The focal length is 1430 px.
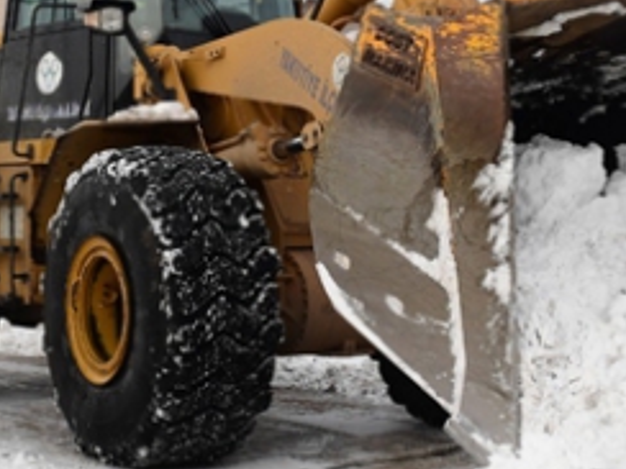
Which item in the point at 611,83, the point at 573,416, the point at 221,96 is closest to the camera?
the point at 573,416

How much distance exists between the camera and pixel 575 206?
4.65 m

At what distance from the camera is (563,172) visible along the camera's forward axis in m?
4.69

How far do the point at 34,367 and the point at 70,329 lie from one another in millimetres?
3542

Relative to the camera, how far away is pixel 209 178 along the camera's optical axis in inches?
207

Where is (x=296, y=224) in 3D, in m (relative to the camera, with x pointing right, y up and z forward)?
(-0.06, 0.04, 5.65)

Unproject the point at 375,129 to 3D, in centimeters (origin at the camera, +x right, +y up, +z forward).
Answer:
(20, 34, 459)

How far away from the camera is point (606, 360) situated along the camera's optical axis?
4.18m

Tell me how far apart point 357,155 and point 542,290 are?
0.77m

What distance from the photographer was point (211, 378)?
5.16 m

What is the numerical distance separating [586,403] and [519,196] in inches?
33.3

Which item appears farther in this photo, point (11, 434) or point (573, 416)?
point (11, 434)

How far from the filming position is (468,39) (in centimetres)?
427

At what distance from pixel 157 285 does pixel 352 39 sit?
1.12 metres

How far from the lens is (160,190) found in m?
5.21

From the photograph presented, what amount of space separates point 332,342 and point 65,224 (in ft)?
3.80

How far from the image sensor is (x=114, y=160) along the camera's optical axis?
5.54 meters

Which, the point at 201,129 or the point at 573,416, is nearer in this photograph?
the point at 573,416

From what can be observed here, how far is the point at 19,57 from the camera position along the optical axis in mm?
6912

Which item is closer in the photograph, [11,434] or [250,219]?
[250,219]

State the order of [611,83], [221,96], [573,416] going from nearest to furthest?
[573,416] < [611,83] < [221,96]

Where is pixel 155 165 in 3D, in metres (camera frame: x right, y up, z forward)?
(-0.58, 0.26, 5.34)

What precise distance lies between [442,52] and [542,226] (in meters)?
0.69
